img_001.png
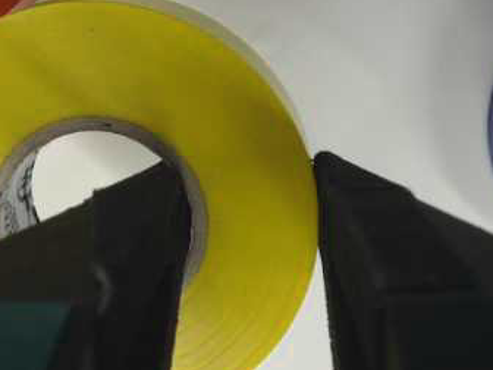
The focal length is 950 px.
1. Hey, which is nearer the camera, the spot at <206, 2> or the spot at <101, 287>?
The spot at <101, 287> is closer.
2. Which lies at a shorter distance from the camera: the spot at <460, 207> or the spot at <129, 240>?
The spot at <129, 240> is in front.
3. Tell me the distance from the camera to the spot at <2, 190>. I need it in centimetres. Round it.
Somewhere near 15 centimeters.
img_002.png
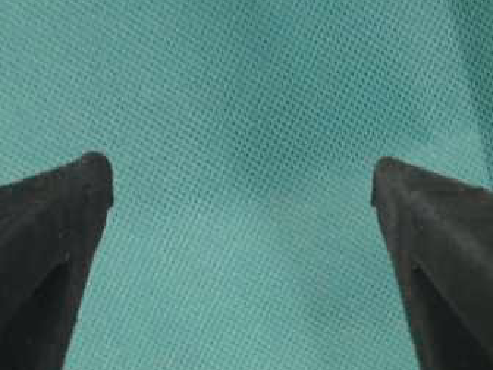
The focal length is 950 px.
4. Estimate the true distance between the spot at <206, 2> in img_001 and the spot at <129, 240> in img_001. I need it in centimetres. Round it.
My estimate is 12 centimeters.
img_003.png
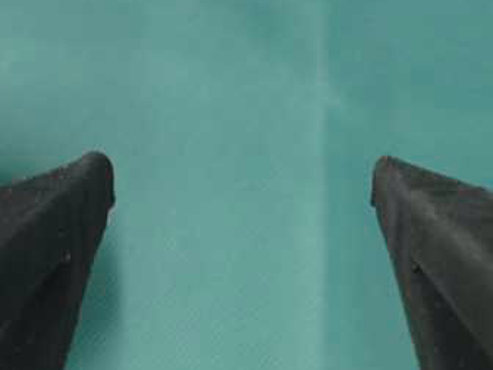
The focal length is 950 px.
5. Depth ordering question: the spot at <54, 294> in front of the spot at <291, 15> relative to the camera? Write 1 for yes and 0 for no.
1
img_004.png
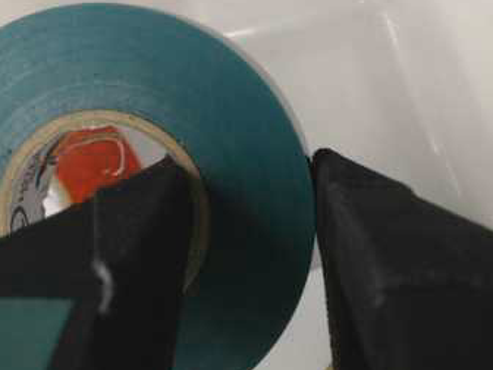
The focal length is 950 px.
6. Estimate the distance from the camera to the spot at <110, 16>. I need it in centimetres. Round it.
Approximately 14 centimeters.
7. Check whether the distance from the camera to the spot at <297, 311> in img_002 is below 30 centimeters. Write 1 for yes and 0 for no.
1
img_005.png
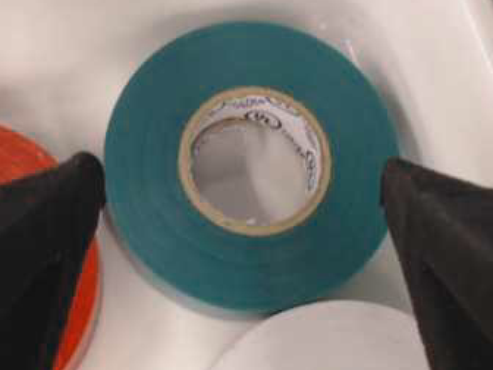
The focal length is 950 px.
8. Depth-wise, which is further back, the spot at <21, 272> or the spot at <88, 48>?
The spot at <88, 48> is deeper.
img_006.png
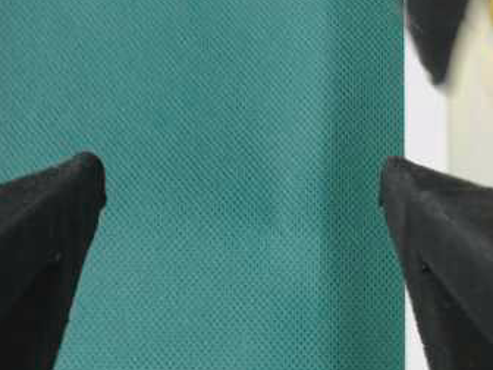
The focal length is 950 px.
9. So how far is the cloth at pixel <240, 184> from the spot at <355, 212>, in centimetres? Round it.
Best guess: 3 centimeters.
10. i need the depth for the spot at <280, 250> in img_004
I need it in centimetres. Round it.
Looks like 14 centimeters.
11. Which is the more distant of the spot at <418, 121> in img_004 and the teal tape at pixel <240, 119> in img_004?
The spot at <418, 121> in img_004 is farther.
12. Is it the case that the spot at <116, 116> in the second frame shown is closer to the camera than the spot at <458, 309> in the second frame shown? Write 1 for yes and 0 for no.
0
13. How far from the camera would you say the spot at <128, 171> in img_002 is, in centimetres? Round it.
Maybe 21 centimeters.
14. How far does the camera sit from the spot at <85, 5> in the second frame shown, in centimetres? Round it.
Close to 21 centimeters.
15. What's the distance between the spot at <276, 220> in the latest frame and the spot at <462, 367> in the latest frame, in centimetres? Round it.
About 13 centimeters.
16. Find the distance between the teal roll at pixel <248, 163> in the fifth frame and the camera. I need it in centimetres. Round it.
Around 25 centimeters.
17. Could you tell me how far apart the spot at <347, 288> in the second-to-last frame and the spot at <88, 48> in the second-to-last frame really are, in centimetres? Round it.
Looks like 9 centimeters.
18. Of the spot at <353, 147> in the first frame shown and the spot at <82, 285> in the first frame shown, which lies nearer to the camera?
Should be the spot at <82, 285> in the first frame shown.
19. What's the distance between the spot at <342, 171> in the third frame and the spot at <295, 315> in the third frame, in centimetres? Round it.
roughly 4 centimeters
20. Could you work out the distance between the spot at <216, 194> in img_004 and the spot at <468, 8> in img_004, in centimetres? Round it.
Roughly 13 centimeters.
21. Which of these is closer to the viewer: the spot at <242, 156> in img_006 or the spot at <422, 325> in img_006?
That would be the spot at <422, 325> in img_006.
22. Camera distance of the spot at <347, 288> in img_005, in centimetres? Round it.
Maybe 24 centimeters.
